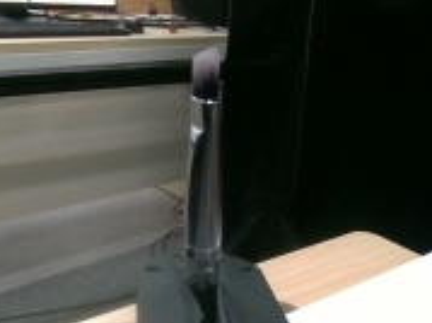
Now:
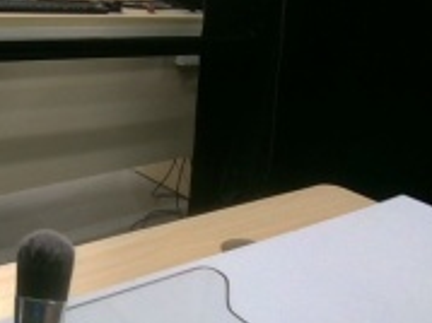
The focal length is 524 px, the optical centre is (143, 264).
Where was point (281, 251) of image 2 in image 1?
[321, 321]
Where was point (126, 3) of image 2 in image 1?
[148, 22]
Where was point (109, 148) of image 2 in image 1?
[131, 167]
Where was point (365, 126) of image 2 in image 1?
[395, 151]
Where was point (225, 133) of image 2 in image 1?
[249, 156]
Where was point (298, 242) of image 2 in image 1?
[338, 308]
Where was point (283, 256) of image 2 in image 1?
out of view
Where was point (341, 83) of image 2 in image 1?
[369, 107]
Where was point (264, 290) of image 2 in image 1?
out of view
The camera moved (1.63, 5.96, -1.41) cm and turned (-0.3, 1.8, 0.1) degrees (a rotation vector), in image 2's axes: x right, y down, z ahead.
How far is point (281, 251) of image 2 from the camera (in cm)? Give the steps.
Same point in image 1: (321, 321)
Lens distortion: small
With the camera's turn undone = (321, 321) rotated by (0.3, -1.8, -0.1) degrees = (303, 317)
Parallax in y = 317 - 251 = 66 px
Pixels from centre = 317 - 264 = 53 px
Depth = (focal length * move down - pixels from centre * move ahead) / parallax = (524 * 5.96 - 53 * (-1.41)) / 66 = (3123.04 - (-74.73)) / 66 = 3197.77 / 66 = 48.5 cm
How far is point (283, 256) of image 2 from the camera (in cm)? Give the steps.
Same point in image 1: out of view, so can't triangulate
Depth by eye ~ 47.5 cm
